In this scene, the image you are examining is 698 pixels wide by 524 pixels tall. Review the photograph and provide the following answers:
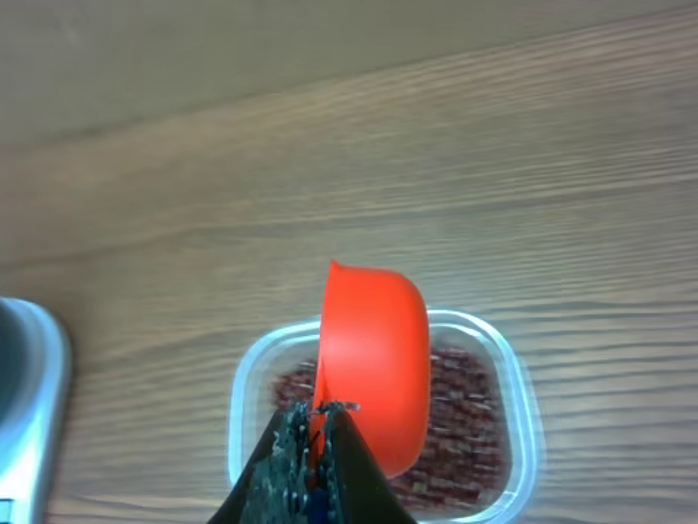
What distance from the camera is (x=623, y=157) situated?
35.9cm

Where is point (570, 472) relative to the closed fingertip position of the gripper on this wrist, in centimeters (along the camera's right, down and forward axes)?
(13.4, 8.8, 18.5)

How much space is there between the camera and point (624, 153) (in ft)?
1.183

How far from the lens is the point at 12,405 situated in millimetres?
330

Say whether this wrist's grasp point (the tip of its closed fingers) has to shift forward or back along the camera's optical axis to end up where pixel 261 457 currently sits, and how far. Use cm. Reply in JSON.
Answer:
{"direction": "back", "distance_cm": 2.5}

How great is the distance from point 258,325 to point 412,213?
0.492 feet

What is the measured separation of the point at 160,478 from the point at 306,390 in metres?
0.133

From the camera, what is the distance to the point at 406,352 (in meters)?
0.128

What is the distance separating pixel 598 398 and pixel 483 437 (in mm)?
82

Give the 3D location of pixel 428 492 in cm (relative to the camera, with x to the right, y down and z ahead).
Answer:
(4.4, 12.7, 26.3)

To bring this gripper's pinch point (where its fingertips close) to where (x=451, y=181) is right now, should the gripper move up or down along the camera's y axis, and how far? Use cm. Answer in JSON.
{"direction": "up", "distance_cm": 9.9}

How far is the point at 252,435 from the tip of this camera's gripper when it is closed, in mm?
190

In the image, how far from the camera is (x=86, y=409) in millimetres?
366

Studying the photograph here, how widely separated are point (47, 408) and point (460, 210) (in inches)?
13.92

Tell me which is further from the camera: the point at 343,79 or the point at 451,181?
the point at 343,79

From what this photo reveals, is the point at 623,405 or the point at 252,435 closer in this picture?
the point at 252,435

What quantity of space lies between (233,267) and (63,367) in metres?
0.159

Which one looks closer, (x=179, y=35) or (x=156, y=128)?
(x=179, y=35)

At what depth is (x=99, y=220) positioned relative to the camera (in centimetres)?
45.3

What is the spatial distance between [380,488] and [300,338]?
0.219 m

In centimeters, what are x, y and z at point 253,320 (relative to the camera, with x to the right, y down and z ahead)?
(-7.5, 4.6, 36.7)

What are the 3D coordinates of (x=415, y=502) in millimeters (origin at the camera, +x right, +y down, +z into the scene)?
(36, 133, 262)

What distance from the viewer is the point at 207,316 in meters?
0.379

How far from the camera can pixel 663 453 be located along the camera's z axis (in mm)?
275

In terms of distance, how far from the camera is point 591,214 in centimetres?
34.5

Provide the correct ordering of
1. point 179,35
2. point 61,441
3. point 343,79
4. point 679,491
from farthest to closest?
point 343,79
point 179,35
point 61,441
point 679,491

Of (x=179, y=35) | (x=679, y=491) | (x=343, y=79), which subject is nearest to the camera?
(x=679, y=491)
